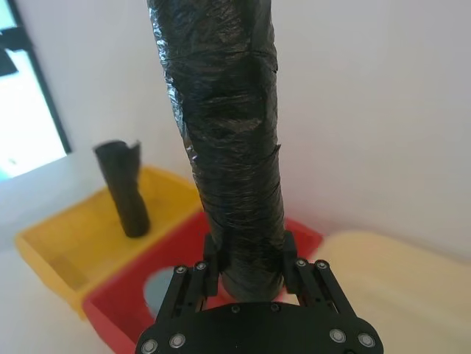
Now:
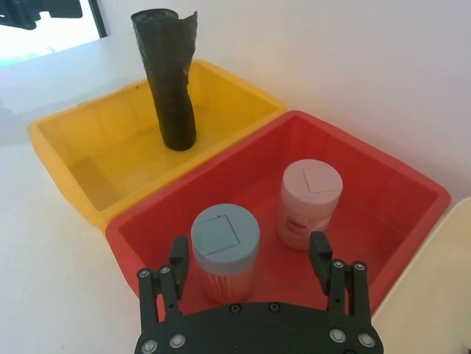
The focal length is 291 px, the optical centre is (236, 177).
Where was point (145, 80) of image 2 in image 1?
[106, 189]
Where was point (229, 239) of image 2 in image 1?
hidden
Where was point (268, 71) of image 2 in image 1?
hidden
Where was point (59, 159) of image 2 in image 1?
[41, 260]
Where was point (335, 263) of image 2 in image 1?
on the gripper
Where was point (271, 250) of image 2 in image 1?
hidden
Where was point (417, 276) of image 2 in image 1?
hidden
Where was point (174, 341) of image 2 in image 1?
on the gripper
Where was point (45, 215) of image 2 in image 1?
[25, 310]
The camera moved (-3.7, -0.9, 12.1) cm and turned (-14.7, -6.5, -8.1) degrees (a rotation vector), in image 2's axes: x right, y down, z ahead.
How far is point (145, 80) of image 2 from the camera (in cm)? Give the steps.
Match in image 1: (106, 189)
Lens distortion: small
Without the rotation = (106, 189) rotated by (14.7, 6.5, 8.1) degrees = (146, 98)
Shift in y = 98 − 80 = 18 px
Pixels from centre = 98 − 177 = -79 px
Depth = (focal length × move down − pixels from centre × move ahead) ÷ shift = (291 × (-0.9) − (-79) × 12.1) ÷ 18 = (-261.9 − (-955.9)) ÷ 18 = 694 ÷ 18 = 38.6 cm
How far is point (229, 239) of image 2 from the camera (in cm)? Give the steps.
Match in image 1: hidden, so can't triangulate
Depth by eye ≈ 19.8 cm
